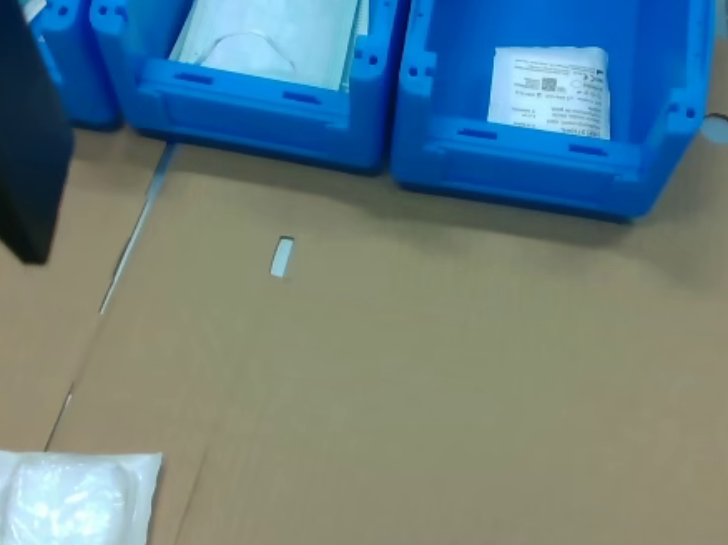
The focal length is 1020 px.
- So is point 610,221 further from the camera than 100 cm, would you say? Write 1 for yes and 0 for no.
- 0
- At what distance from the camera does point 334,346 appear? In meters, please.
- around 0.54 m
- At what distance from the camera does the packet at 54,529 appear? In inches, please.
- around 18 in
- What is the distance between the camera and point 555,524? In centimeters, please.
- around 49 cm
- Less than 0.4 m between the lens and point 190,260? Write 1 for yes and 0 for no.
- 0
